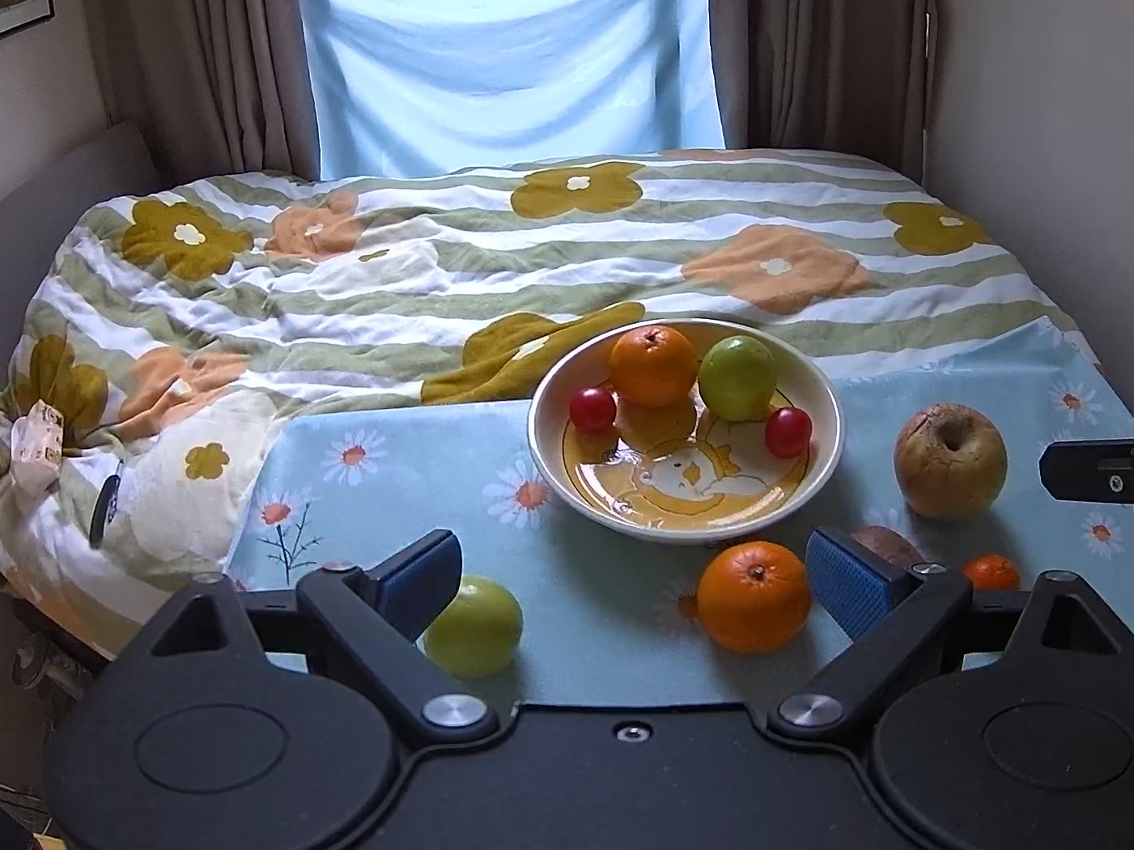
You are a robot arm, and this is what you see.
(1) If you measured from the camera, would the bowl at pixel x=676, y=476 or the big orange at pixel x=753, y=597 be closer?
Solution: The big orange
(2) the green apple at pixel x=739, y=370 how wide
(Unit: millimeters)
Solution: 51 millimeters
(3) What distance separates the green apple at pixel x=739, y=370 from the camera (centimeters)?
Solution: 38.5 centimeters
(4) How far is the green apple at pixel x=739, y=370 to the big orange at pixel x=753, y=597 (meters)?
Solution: 0.160 meters
